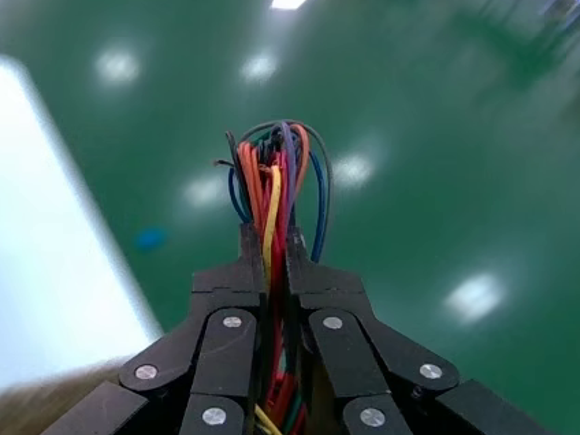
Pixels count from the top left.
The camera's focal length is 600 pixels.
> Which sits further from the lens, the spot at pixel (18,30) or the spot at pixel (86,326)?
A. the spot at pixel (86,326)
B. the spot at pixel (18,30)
B
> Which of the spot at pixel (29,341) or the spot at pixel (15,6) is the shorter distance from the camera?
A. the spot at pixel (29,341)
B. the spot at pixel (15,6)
A
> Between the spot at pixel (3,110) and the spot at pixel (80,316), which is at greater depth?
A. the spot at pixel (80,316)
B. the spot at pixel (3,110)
B
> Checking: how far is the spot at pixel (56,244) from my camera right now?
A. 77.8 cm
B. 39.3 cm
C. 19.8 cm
A
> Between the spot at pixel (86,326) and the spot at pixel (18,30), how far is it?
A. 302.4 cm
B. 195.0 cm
B
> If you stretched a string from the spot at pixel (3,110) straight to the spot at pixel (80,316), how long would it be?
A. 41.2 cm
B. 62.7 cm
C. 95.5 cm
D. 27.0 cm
A
